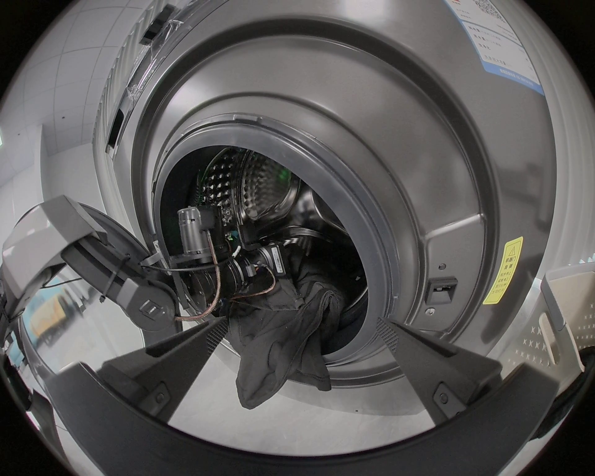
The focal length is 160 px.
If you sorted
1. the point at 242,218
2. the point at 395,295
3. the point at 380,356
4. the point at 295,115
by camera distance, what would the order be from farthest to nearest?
the point at 242,218
the point at 380,356
the point at 395,295
the point at 295,115

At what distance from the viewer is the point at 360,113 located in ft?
0.23

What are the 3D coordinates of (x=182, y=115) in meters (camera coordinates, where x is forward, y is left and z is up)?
(0.107, 0.107, 0.113)

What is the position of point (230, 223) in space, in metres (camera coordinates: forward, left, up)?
(0.496, 0.220, 0.045)

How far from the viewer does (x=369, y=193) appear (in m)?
0.09

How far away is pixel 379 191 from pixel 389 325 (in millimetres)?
80

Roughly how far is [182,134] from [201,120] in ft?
0.10

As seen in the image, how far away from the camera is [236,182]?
454 mm

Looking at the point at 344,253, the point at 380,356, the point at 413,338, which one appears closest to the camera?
the point at 413,338

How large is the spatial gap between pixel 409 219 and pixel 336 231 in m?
0.32

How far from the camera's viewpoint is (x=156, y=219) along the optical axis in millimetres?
184

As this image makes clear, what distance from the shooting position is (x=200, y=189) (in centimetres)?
21.3

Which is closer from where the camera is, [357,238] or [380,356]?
[357,238]

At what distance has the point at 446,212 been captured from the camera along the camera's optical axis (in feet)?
0.23

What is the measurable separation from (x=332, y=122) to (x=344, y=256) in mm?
382

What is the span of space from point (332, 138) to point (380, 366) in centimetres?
23.1

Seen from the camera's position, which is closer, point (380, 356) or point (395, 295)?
point (395, 295)

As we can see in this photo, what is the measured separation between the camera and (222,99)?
90mm

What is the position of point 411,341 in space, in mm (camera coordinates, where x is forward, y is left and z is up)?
(60, -56, -51)

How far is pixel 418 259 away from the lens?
0.295ft

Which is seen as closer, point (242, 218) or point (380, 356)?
point (380, 356)

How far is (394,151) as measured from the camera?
72 millimetres

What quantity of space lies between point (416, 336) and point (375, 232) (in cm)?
6.2
